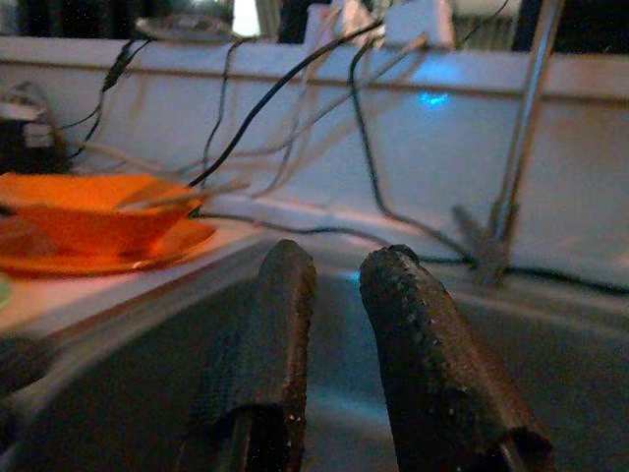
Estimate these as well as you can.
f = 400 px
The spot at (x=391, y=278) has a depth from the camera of 8.3 cm.
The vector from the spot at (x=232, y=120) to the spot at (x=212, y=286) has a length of 27.1 cm.
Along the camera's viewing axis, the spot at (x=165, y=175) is 57.9 cm out.
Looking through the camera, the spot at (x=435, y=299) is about 7.3 cm away.
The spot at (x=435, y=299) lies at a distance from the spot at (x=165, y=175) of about 56.9 cm.
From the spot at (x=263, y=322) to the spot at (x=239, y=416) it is 1.6 cm.
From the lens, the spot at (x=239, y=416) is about 5.6 cm away.
